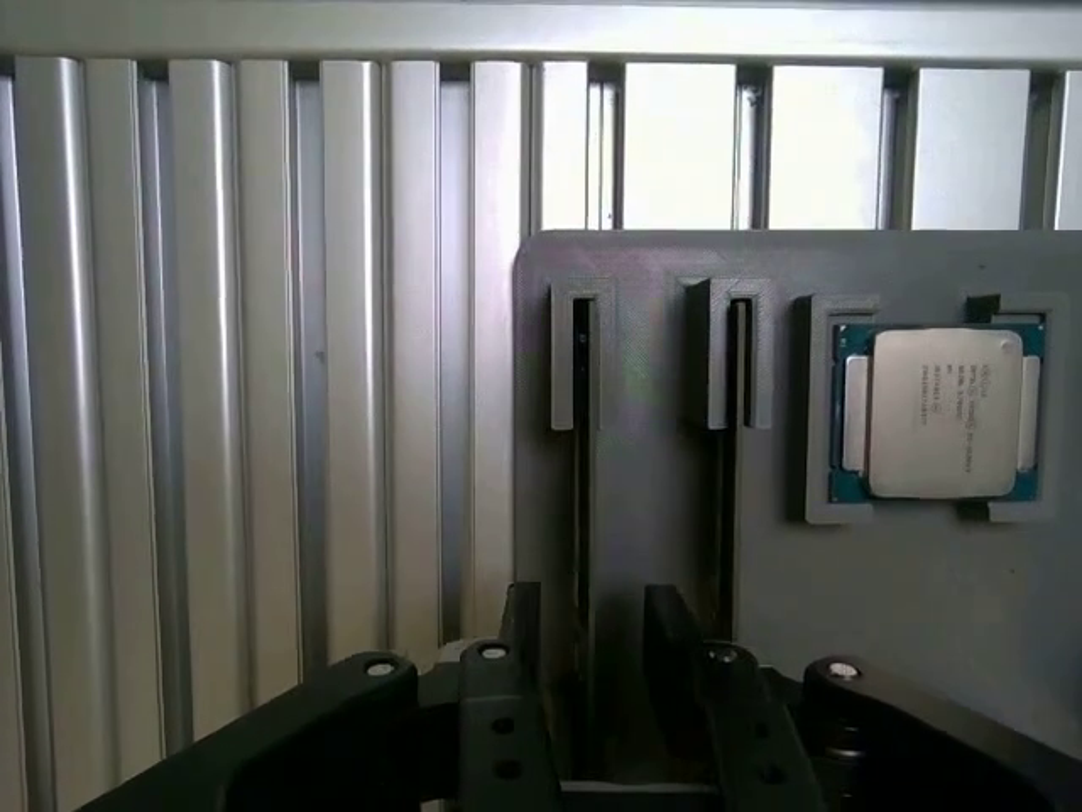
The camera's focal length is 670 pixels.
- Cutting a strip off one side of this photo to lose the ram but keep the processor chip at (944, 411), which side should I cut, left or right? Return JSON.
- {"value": "left"}
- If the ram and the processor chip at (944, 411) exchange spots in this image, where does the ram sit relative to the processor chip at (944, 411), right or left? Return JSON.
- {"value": "right"}
